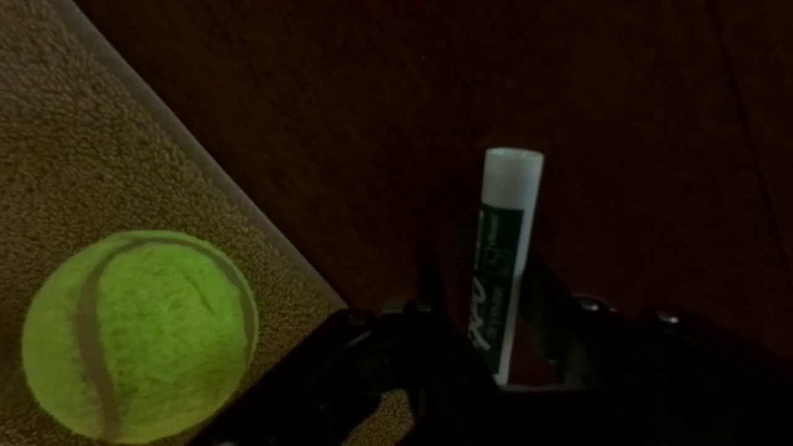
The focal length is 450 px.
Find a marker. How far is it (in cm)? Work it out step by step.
Pixel: (513, 165)
Edges: (474, 261), (524, 269)
Span in pixels = sqrt((524 - 474)**2 + (269 - 261)**2) = 51 px
True span ~ 1.7 cm
Depth = focal length * true span / span in pixels = 450 * 1.7 / 51 = 15.0 cm
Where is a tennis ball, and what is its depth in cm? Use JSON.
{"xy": [141, 332], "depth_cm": 11.7}
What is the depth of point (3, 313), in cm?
17.2
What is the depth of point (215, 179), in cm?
15.8
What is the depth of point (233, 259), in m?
0.167
